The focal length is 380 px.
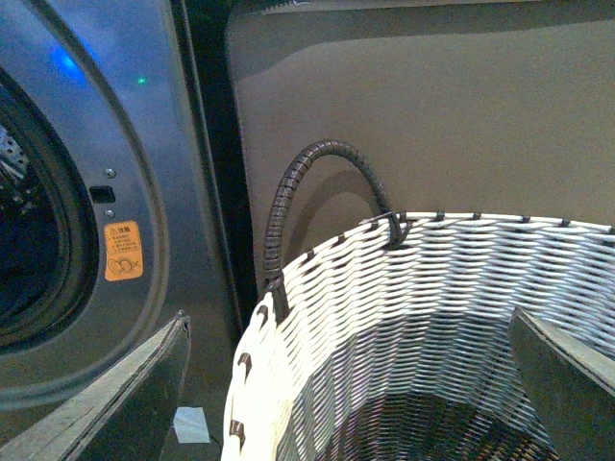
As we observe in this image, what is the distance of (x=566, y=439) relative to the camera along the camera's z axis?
0.08 m

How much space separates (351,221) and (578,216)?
0.21 metres

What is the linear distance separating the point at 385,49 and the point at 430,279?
8.47 inches

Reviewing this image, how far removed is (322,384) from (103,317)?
231 millimetres

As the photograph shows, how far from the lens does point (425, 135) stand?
31.2cm

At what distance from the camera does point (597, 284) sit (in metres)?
0.35

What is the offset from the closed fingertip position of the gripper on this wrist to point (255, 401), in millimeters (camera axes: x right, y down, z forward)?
(-36, 66, 102)

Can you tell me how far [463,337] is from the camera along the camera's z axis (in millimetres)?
419

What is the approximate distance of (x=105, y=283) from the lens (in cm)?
36.7

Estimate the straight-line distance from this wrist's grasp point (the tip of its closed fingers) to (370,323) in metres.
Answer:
0.30

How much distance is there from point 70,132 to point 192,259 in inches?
5.54

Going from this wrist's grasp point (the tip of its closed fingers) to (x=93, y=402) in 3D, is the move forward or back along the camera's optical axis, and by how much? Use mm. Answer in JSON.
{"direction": "back", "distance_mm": 36}

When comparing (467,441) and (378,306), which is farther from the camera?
(467,441)

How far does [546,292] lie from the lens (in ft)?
1.23

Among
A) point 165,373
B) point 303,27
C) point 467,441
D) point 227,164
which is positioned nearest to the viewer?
point 165,373

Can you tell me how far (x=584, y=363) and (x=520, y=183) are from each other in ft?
0.96

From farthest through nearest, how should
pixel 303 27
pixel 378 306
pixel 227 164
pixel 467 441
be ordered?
pixel 467 441, pixel 378 306, pixel 227 164, pixel 303 27

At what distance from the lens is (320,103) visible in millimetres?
300

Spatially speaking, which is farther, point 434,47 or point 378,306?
point 378,306

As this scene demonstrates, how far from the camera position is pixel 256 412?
0.659ft

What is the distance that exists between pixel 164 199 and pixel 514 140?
11.62 inches

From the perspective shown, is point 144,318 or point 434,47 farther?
point 144,318

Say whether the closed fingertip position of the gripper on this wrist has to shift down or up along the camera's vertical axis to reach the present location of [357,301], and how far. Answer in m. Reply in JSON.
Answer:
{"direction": "down", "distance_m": 0.039}

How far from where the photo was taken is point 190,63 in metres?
0.28

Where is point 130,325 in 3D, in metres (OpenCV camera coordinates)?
(-0.183, 0.092, 0.391)

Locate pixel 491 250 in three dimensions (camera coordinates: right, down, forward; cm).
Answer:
(17.4, 1.4, 36.2)

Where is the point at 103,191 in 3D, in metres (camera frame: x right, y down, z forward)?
(-0.173, -0.037, 0.320)
